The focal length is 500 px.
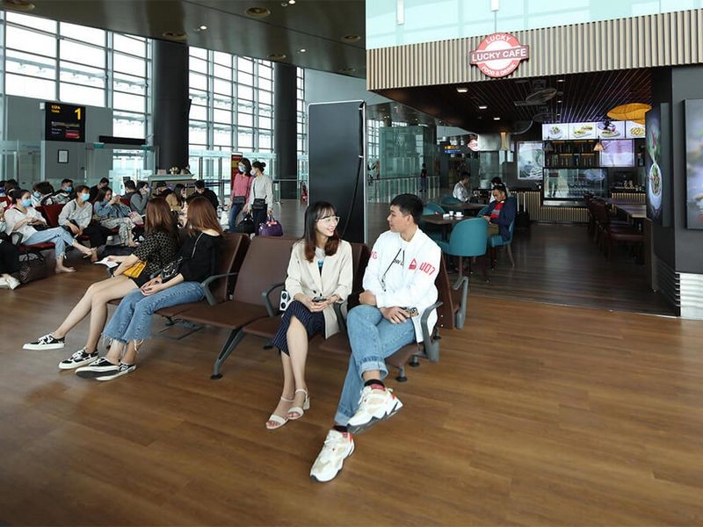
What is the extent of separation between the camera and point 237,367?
3.95 metres

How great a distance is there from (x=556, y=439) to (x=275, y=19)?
874 centimetres

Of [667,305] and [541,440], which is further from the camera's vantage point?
[667,305]

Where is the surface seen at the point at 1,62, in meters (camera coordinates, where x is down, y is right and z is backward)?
(-6.70, -11.65, -17.48)

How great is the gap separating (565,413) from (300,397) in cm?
163

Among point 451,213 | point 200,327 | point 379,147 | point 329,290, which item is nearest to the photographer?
point 329,290

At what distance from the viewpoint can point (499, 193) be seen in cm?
853

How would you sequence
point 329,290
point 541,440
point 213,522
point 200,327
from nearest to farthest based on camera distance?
point 213,522
point 541,440
point 329,290
point 200,327

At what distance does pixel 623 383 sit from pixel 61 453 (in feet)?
11.5

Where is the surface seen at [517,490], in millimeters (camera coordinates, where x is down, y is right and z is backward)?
(1035, 756, -2228)

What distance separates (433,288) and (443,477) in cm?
120

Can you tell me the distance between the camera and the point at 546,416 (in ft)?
9.66

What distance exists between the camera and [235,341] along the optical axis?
3799mm

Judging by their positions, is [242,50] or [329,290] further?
[242,50]

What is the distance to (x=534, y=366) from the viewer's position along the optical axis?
3777mm

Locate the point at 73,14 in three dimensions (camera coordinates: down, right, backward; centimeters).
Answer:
(-426, -473, -886)

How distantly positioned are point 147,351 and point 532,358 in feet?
10.6

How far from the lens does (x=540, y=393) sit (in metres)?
3.27

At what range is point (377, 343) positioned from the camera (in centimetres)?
279

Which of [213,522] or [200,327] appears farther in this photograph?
[200,327]

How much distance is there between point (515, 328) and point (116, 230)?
808 centimetres

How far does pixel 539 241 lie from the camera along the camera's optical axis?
37.6 feet

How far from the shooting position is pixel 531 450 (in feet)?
8.44
